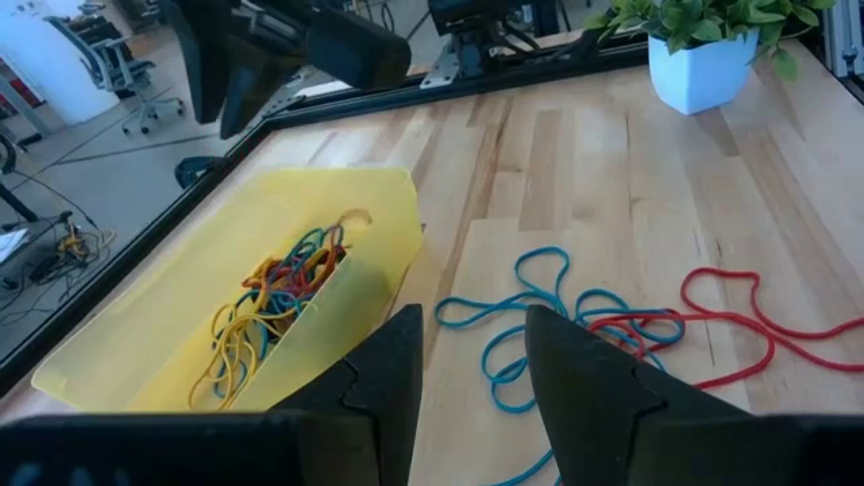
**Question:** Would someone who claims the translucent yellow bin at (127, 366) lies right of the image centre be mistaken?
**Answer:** yes

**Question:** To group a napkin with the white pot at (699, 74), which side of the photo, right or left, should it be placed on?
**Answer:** right

